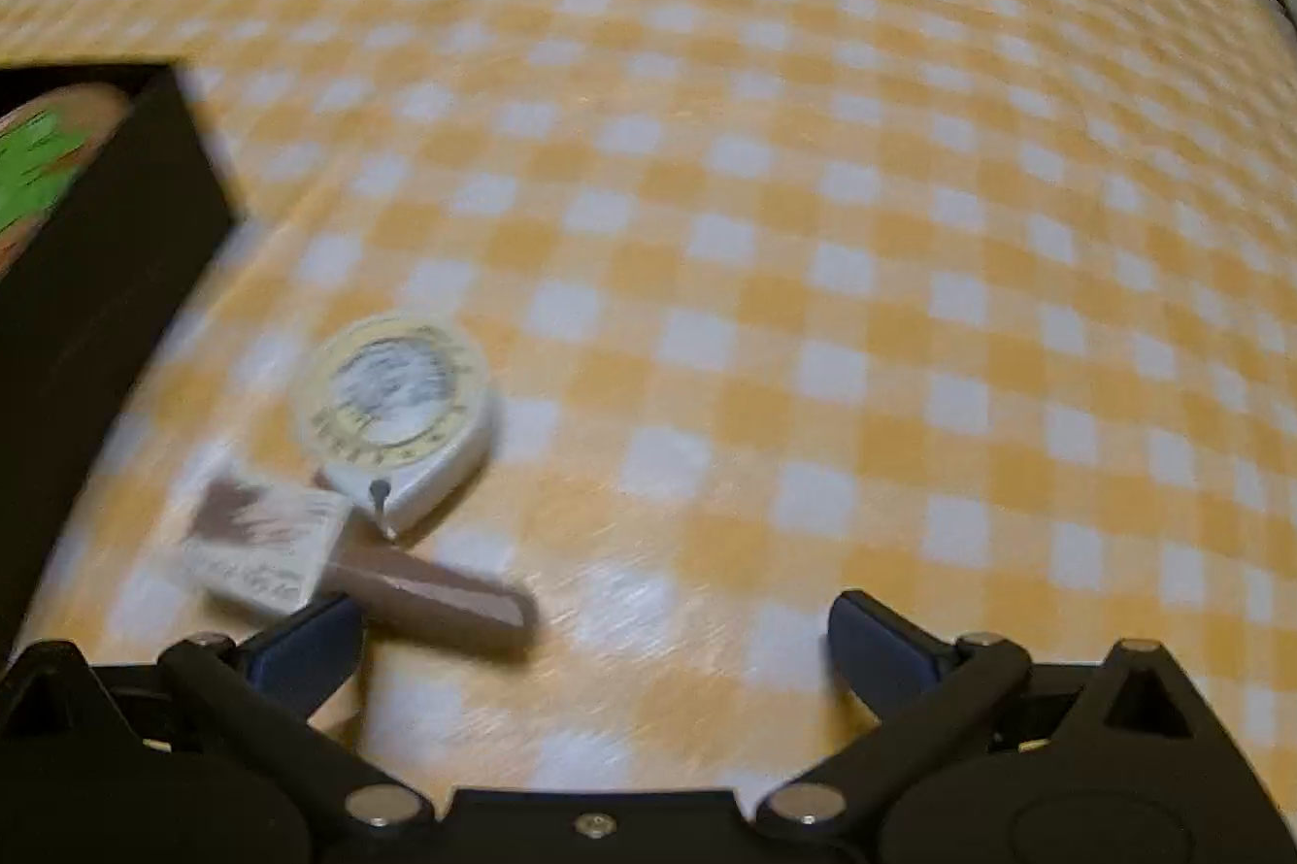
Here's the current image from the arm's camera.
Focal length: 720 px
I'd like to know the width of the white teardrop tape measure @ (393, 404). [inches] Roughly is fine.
about 2 in
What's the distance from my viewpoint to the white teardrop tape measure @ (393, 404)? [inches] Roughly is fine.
about 7 in
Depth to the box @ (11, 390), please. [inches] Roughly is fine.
about 5 in
